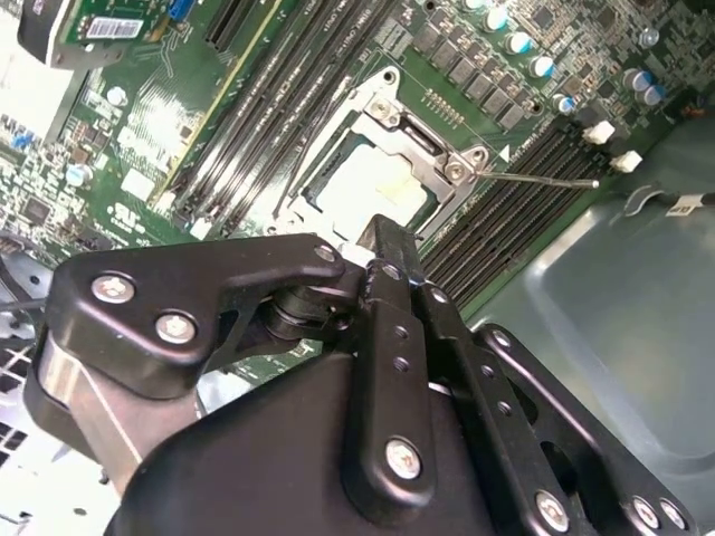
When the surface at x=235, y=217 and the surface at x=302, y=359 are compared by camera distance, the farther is the surface at x=302, y=359.
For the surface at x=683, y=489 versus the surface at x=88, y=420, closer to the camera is the surface at x=88, y=420.
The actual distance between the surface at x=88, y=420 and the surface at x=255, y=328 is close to forty-five millimetres.
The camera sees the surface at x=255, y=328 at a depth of one hundred seven millimetres.
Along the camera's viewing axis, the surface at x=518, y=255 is two hundred thirty-seven millimetres out.
